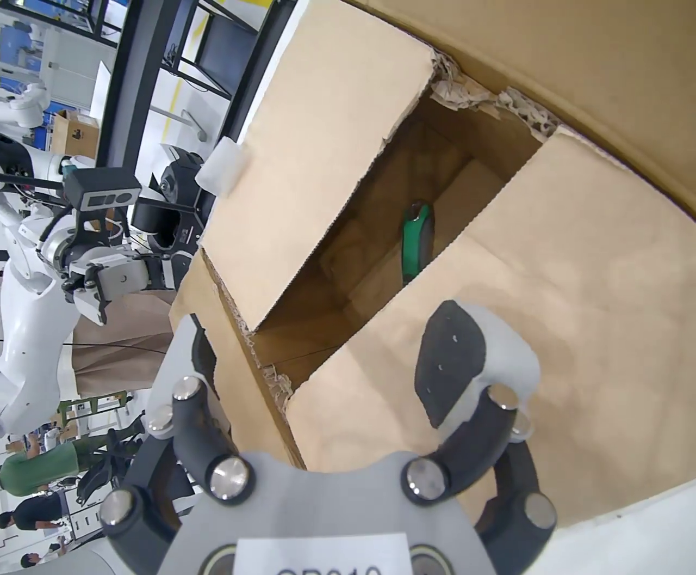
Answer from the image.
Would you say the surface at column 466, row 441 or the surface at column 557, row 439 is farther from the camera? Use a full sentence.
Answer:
Ranking the surface at column 466, row 441 and the surface at column 557, row 439 by depth, the farther comes out as the surface at column 557, row 439.
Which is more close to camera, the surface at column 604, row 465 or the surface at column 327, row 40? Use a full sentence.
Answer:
From the camera's viewpoint, the closer of the surface at column 604, row 465 and the surface at column 327, row 40 is the surface at column 604, row 465.
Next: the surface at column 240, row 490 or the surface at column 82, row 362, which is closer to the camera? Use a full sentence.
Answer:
Of the surface at column 240, row 490 and the surface at column 82, row 362, the camera is closer to the surface at column 240, row 490.
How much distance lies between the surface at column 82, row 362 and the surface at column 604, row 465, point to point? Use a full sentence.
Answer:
The distance of the surface at column 82, row 362 from the surface at column 604, row 465 is about 86.7 cm.
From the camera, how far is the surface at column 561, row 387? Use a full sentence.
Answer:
The depth of the surface at column 561, row 387 is 9.2 cm.
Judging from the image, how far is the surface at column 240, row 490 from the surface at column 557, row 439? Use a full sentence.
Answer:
Taking depth into account, the surface at column 240, row 490 and the surface at column 557, row 439 are 11.1 cm apart.
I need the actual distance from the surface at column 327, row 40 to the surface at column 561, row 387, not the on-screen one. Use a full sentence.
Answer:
The actual distance between the surface at column 327, row 40 and the surface at column 561, row 387 is close to 21.8 cm.
